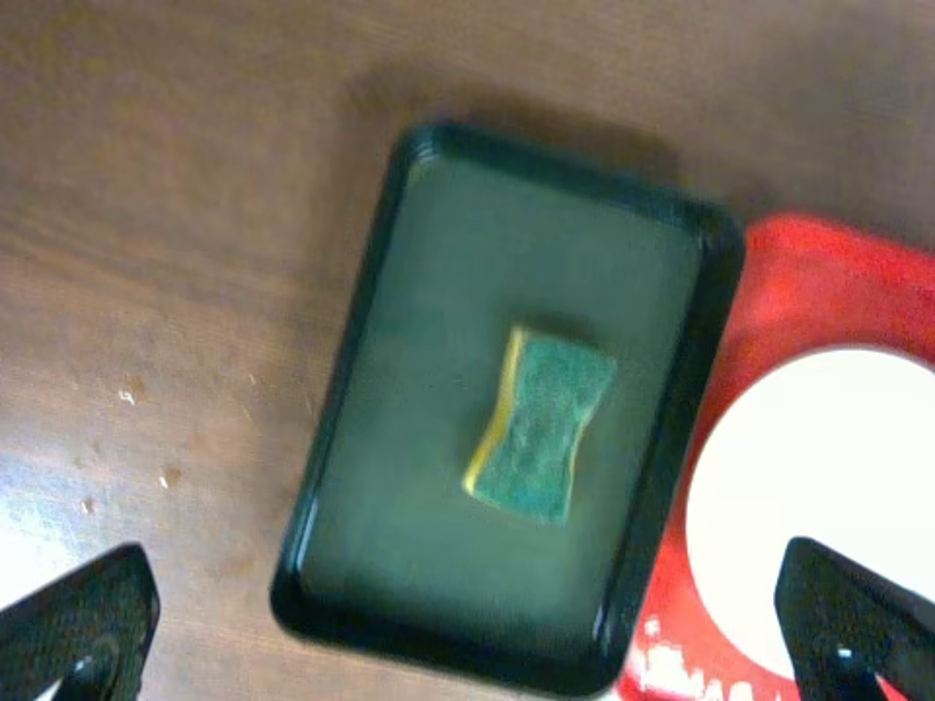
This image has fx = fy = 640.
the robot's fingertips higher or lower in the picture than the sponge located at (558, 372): lower
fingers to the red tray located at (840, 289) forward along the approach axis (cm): 27.8
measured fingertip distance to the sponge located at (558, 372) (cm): 24.3
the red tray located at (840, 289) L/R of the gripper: right
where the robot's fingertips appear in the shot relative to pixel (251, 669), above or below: above
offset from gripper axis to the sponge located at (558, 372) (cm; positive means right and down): 4.6, 8.4
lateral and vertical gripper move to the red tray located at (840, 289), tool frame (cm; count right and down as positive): 21.8, 5.8
